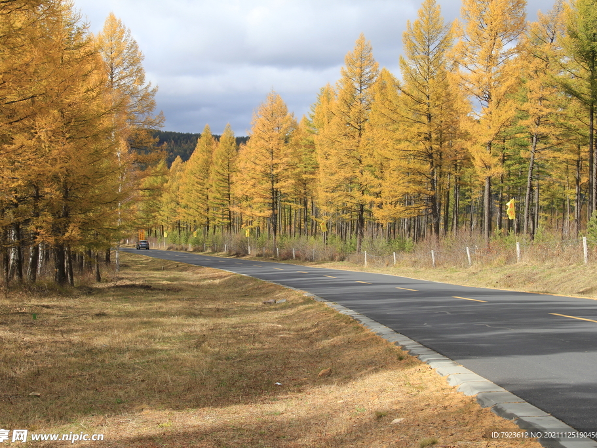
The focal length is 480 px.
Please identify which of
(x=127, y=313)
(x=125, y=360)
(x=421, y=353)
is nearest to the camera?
(x=421, y=353)

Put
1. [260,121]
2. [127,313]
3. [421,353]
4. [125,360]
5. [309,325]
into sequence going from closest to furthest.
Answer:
[421,353], [125,360], [309,325], [127,313], [260,121]

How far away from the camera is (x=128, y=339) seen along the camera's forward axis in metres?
9.92

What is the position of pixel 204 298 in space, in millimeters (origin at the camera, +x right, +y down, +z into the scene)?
(-3485, 2736, 17564)

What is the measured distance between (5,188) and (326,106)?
35.2m

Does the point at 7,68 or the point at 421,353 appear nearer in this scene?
the point at 421,353

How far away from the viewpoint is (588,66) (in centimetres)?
2318

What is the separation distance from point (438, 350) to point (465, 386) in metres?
1.95

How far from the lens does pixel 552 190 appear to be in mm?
52240

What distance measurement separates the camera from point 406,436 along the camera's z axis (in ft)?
13.4

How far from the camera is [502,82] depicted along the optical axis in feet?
82.3

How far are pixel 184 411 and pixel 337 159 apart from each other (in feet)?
99.7

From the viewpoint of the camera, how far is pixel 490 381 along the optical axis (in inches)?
207

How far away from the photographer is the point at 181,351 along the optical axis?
29.4 feet

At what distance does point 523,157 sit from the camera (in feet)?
117

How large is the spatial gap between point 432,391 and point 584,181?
4311cm

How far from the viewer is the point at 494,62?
25.0 m

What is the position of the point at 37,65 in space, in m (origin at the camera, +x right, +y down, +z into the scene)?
(-5.32, -3.22, 9.71)

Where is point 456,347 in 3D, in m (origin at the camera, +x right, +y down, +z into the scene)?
(2.38, 1.86, 7.14)

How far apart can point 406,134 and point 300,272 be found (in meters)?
10.4

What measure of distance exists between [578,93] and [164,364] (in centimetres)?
2415

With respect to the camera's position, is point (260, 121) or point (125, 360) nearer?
point (125, 360)
